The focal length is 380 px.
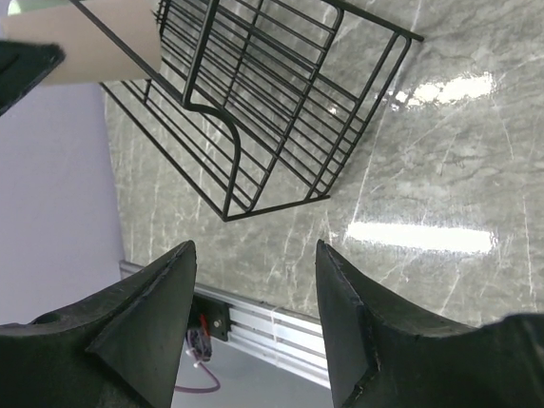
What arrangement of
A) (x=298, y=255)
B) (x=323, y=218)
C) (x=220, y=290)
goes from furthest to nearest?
(x=220, y=290) > (x=298, y=255) > (x=323, y=218)

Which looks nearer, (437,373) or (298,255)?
(437,373)

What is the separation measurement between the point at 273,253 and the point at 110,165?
510 millimetres

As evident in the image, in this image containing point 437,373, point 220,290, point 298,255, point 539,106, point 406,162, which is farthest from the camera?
point 220,290

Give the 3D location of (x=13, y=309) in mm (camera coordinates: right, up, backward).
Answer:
(-514, -210, -727)

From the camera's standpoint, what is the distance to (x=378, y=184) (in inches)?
16.24

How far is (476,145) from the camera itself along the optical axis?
0.34 meters

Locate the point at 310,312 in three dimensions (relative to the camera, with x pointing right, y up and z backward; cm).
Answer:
(5.2, -14.8, -50.9)

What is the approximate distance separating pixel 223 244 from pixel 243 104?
0.23m

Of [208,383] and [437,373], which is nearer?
[437,373]

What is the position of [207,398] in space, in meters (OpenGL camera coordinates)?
(-0.125, -0.378, -0.720)

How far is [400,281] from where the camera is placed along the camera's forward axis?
0.41m

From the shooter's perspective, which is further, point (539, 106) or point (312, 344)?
point (312, 344)

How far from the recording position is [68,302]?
803 mm

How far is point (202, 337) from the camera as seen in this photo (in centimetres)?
67.3

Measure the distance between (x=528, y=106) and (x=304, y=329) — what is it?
1.213 feet

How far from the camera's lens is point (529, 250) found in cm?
32.6

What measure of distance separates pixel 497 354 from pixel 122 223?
901 millimetres

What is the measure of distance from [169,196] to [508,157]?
1.793ft

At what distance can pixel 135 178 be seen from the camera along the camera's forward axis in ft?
2.56

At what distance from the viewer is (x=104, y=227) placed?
855mm

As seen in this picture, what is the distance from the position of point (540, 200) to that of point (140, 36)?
396mm

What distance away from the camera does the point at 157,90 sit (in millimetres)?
671
